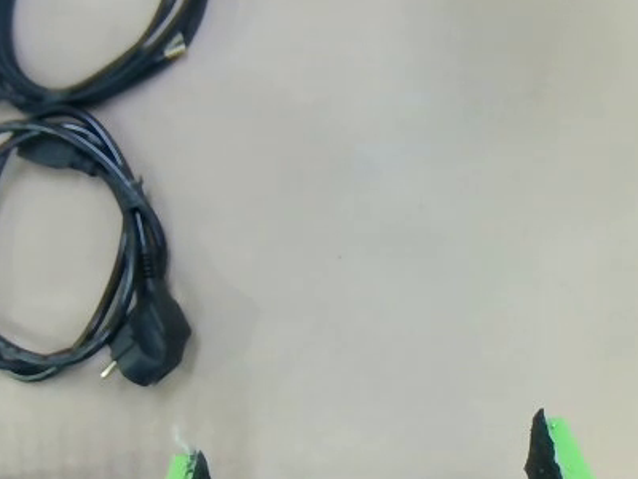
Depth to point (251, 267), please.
Looks like 306 millimeters.
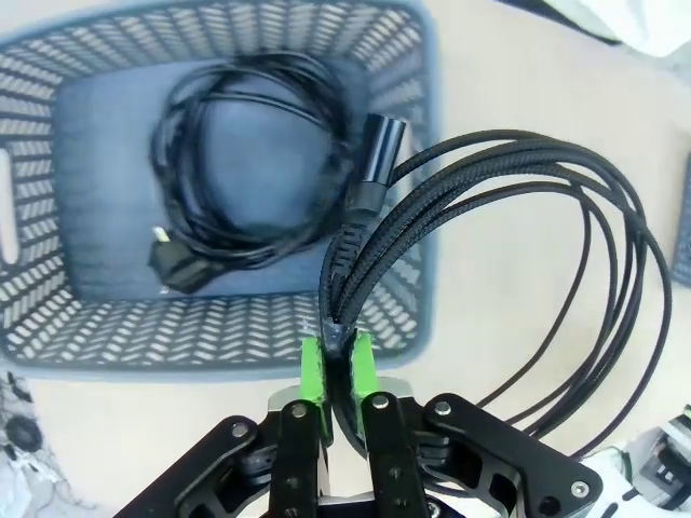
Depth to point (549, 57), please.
Looks like 331 millimeters.
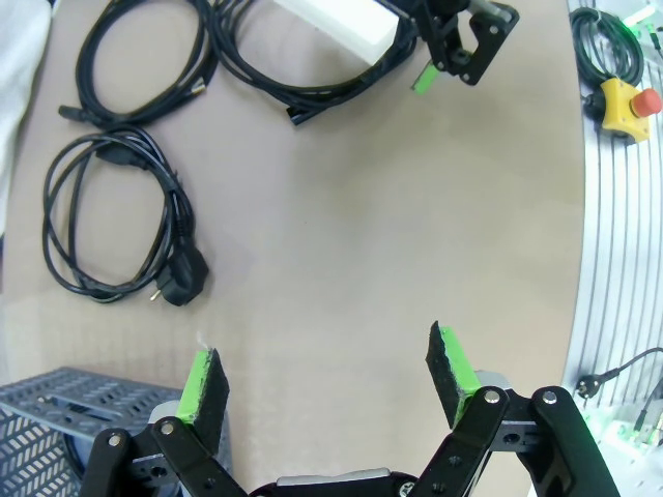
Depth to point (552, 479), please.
Looks like 70 millimeters.
